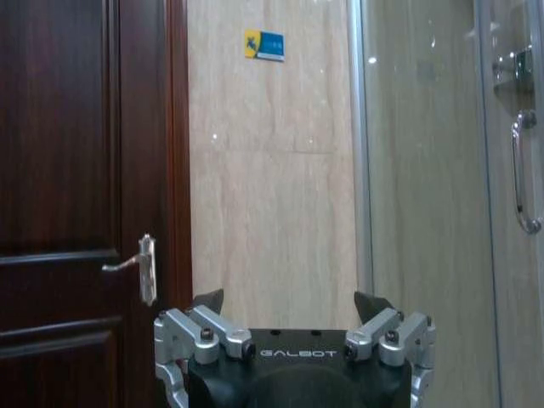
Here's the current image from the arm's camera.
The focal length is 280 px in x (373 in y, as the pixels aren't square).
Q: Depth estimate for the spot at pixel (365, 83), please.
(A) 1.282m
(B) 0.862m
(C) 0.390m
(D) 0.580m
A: (B)
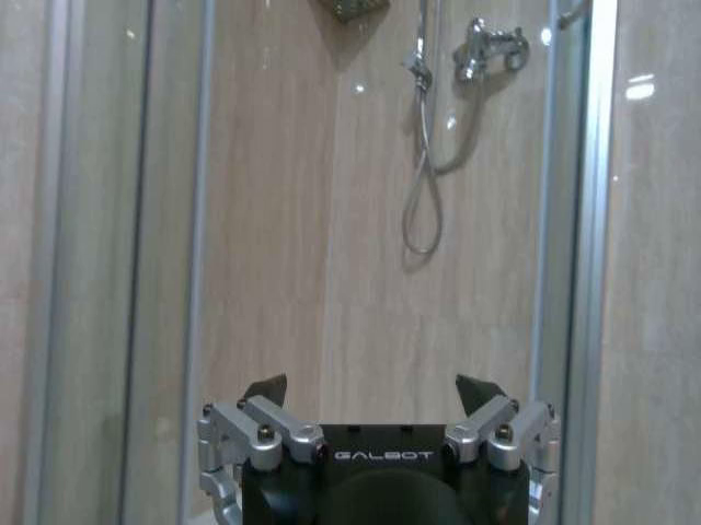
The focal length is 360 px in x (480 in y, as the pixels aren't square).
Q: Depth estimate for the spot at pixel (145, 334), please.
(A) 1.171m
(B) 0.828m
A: (B)
